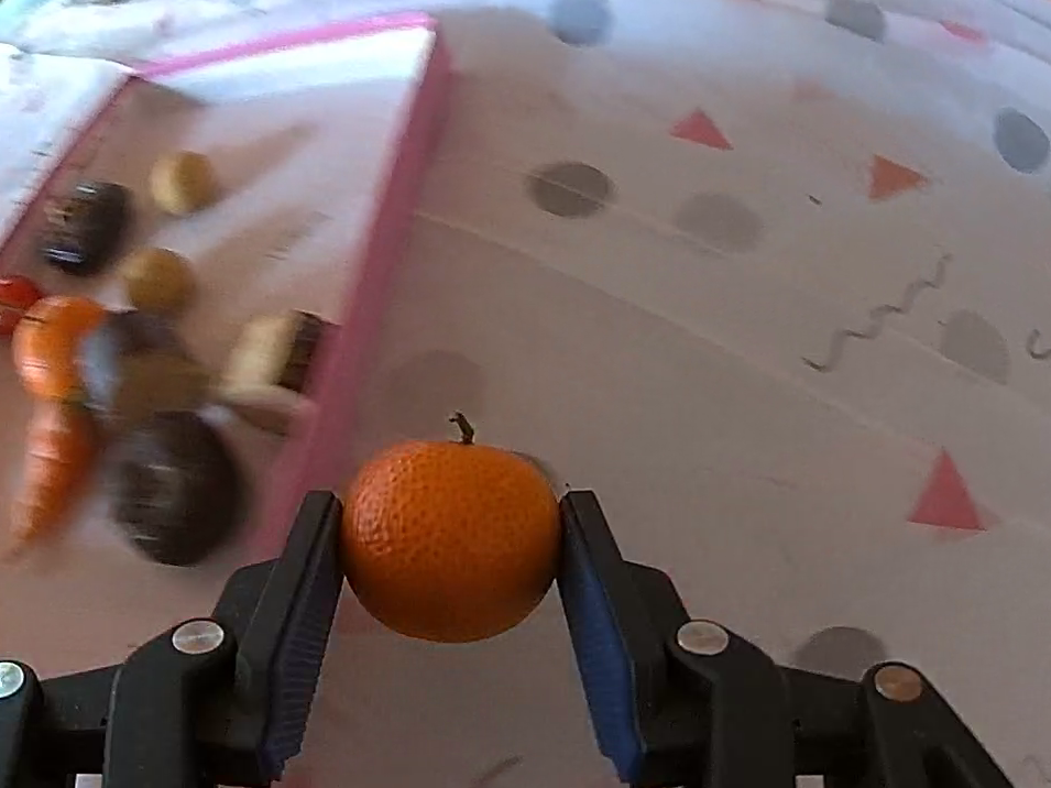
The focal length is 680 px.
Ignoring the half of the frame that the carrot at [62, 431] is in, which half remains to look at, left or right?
right
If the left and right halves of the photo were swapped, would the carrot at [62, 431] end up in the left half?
no
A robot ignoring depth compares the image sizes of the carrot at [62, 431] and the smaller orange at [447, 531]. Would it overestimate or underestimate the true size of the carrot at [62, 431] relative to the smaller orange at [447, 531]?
underestimate
